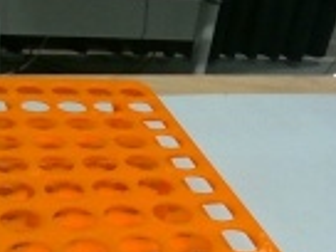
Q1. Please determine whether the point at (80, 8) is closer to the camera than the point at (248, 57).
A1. yep

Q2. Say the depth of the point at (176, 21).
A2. about 2.00 m

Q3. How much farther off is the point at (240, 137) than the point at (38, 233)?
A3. about 0.23 m

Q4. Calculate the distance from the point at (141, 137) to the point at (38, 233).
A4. about 0.11 m

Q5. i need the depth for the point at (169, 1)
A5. about 1.94 m

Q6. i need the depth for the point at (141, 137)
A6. about 0.31 m

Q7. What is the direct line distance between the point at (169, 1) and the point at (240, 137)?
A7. about 1.56 m

